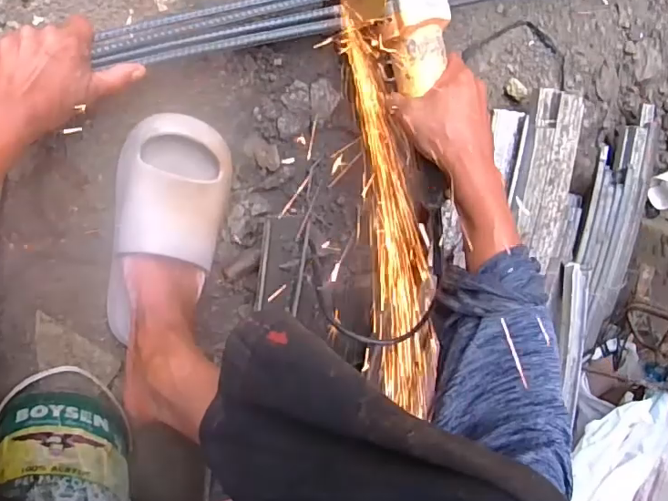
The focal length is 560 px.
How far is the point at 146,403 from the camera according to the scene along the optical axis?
536 mm

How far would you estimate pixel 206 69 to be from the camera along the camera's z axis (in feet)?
1.827

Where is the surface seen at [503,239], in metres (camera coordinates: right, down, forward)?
(0.147, -0.004, 0.469)

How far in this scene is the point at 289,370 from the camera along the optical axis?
0.362m

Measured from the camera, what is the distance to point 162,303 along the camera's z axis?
54.3 cm

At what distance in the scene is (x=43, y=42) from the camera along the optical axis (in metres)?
0.392

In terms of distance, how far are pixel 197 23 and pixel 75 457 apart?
0.478 m

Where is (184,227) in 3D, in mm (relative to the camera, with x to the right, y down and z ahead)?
(-155, -23, 568)

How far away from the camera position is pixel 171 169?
0.554m

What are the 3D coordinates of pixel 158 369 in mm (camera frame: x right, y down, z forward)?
(-158, 115, 502)

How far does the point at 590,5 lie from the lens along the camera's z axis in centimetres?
79.2

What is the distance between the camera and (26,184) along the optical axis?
529 millimetres

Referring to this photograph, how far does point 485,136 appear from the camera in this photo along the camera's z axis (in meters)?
0.508
